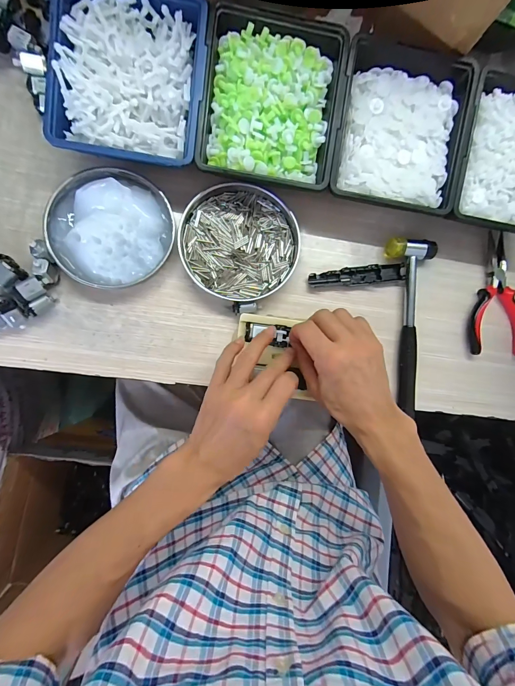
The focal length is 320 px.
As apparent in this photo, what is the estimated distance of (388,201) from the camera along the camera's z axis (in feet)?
1.20

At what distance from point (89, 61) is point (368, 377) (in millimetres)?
411

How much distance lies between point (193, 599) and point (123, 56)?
50.8cm

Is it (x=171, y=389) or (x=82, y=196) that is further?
(x=171, y=389)

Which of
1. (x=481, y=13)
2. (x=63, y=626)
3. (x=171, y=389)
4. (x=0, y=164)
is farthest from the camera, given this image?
(x=171, y=389)

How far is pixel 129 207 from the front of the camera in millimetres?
340

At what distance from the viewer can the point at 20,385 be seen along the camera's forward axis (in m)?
0.63

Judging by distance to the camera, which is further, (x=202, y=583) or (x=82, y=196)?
(x=82, y=196)

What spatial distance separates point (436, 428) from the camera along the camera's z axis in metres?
0.63

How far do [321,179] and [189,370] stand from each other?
0.26 m

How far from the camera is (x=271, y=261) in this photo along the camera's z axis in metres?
0.38

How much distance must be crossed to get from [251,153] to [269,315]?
0.18m

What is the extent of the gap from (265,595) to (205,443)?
0.504 feet

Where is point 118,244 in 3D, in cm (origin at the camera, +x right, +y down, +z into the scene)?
(-15.1, -10.8, 34.9)

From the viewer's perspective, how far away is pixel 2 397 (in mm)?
560

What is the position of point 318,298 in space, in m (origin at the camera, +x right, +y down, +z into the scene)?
(0.075, -0.055, 0.396)

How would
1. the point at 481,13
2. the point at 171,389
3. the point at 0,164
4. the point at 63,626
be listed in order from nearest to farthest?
the point at 63,626
the point at 481,13
the point at 0,164
the point at 171,389

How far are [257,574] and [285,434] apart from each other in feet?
0.58

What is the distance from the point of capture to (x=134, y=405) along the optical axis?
494mm

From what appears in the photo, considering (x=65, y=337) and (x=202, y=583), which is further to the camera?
(x=65, y=337)

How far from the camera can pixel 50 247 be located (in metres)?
0.34

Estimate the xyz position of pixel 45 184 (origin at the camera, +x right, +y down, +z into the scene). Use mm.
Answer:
(-244, -183, 369)

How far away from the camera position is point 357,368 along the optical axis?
29.4 centimetres
